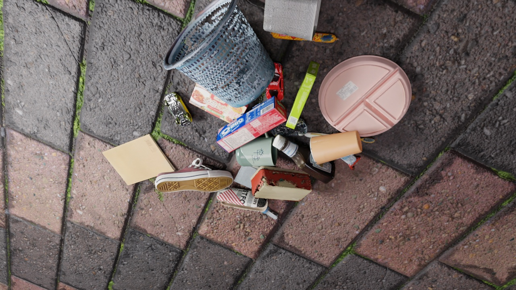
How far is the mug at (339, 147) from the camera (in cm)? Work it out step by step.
Endpoints: (310, 151), (360, 138)
True span: about 13.7 cm
Span in pixels = sqrt((360 - 310)^2 + (151 - 138)^2) = 52 px
Focal length: about 370 px
Distance = focal length * true span / span in pixels = 370 * 13.7 / 52 = 97.5 cm
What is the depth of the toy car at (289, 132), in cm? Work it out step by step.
Endpoints: (271, 134), (306, 124)
True span: about 10.0 cm
Span in pixels = sqrt((306 - 271)^2 + (134 - 124)^2) = 36 px
Distance = focal length * true span / span in pixels = 370 * 10.0 / 36 = 102.8 cm
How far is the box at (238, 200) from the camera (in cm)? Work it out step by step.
Endpoints: (216, 194), (267, 203)
True span: about 16.8 cm
Span in pixels = sqrt((267 - 216)^2 + (203 - 194)^2) = 52 px
Distance = focal length * true span / span in pixels = 370 * 16.8 / 52 = 119.5 cm
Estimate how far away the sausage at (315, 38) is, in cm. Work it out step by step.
Endpoints: (270, 33), (337, 38)
True span: about 16.0 cm
Span in pixels = sqrt((337 - 270)^2 + (38 - 33)^2) = 67 px
Distance = focal length * true span / span in pixels = 370 * 16.0 / 67 = 88.4 cm
